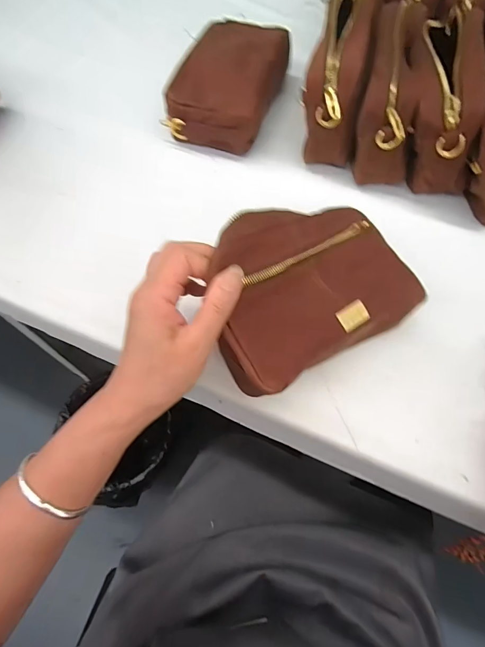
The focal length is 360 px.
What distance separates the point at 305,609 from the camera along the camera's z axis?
392mm

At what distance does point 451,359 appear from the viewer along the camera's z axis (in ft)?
1.115

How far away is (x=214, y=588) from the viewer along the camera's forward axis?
0.371m

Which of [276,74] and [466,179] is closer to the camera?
[466,179]

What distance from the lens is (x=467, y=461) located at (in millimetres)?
306

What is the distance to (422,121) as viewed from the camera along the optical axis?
360 millimetres

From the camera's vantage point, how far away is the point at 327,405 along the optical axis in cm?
32.8

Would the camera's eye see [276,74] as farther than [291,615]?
Yes

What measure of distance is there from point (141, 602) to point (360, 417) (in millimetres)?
286

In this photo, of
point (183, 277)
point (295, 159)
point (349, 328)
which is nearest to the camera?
point (183, 277)

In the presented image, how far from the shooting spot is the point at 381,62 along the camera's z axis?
371 mm

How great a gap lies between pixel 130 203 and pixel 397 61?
1.074 ft

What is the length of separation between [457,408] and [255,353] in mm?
198

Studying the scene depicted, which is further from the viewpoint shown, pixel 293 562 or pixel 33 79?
pixel 33 79

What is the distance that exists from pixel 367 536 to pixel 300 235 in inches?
15.44

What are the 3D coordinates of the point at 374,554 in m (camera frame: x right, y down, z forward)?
(0.160, 0.279, 0.438)

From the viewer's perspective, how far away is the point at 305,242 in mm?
297

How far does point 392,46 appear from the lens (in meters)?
0.363

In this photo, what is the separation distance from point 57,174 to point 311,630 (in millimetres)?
590

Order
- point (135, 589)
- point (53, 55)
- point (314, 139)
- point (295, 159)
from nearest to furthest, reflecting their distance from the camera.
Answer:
point (135, 589), point (314, 139), point (295, 159), point (53, 55)

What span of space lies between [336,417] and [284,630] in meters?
0.232

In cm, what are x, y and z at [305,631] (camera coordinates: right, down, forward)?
(6.5, 31.9, 37.6)

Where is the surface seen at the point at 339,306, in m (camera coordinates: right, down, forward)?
(0.076, -0.014, 0.283)
